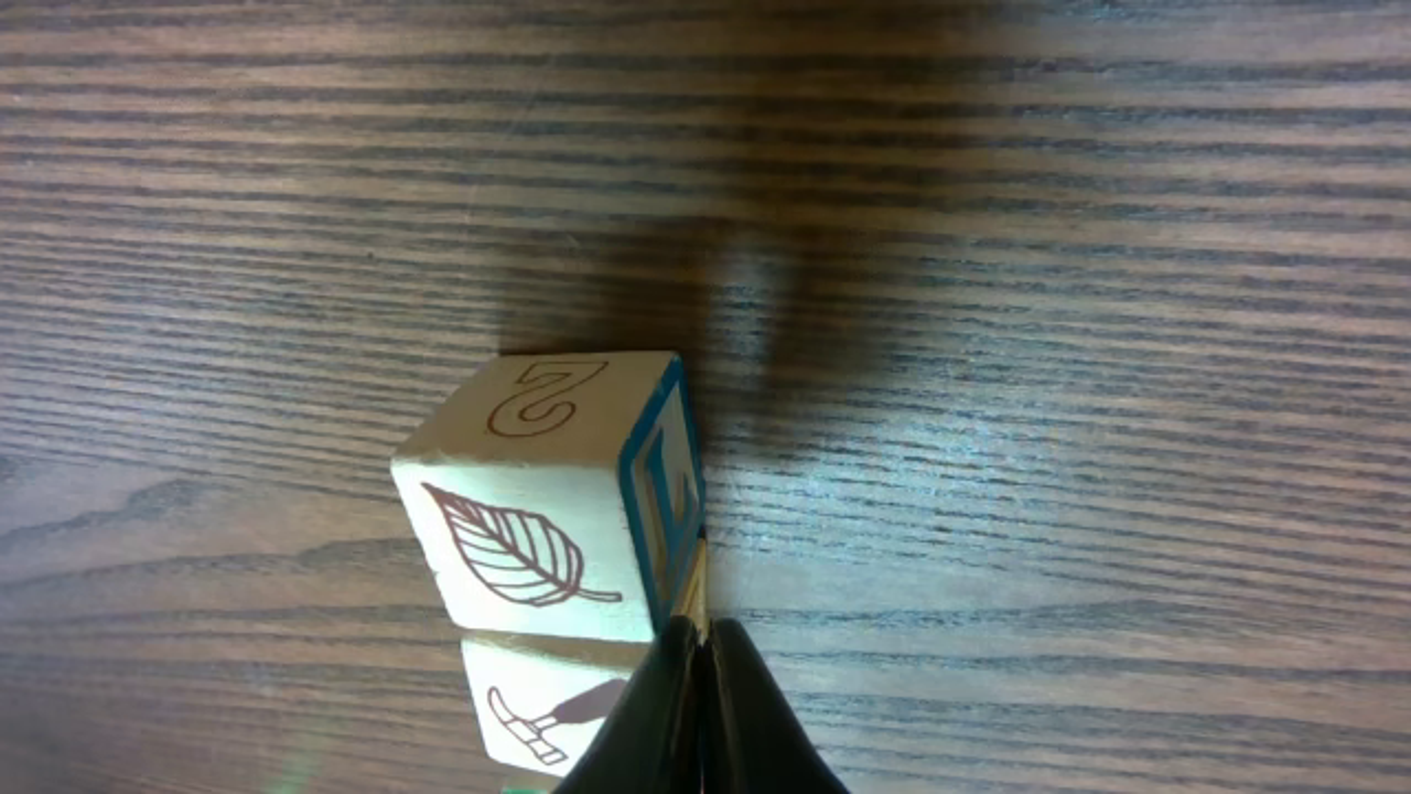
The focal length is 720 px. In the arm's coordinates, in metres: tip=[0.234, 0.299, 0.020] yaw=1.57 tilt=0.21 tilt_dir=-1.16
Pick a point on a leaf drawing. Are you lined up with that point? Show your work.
Leaf drawing: pixel (534, 541)
Where the gripper would land: (732, 523)
Offset right in the picture ≈ -0.020 m
Offset up in the picture ≈ 0.018 m, after correcting for the viewing angle (in raw pixels, the point is below the landing spot)
Picture right, in the arm's axes = (cos(yaw), sin(yaw)) = (cos(1.57), sin(1.57)) = (0.001, 1.000)
Picture up, in the arm's axes = (-sin(yaw), cos(yaw)) = (-1.000, 0.001)
Move = offset right * picture right + offset up * picture up = -0.020 * (0.001, 1.000) + 0.018 * (-1.000, 0.001) = (-0.018, -0.020) m
Target = tip + move = (0.234, 0.299) + (-0.018, -0.020) = (0.216, 0.279) m
Length of the move = sqrt((-0.018)^2 + (-0.020)^2) = 0.027 m
Lined up (within 0.02 m)? 0.027 >= 0.02, so no
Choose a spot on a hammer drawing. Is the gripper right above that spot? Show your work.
Hammer drawing: pixel (534, 706)
Where the gripper would land: (732, 523)
Offset right in the picture ≈ -0.024 m
Offset up in the picture ≈ -0.014 m
Picture right, in the arm's axes = (cos(yaw), sin(yaw)) = (cos(1.57), sin(1.57)) = (0.001, 1.000)
Picture up, in the arm's axes = (-sin(yaw), cos(yaw)) = (-1.000, 0.001)
Move = offset right * picture right + offset up * picture up = -0.024 * (0.001, 1.000) + (-0.014) * (-1.000, 0.001) = (0.014, -0.024) m
Target = tip + move = (0.234, 0.299) + (0.014, -0.024) = (0.248, 0.275) m
Length of the move = sqrt(0.014^2 + (-0.024)^2) = 0.028 m
Lined up (within 0.02 m)? 0.028 >= 0.02, so no
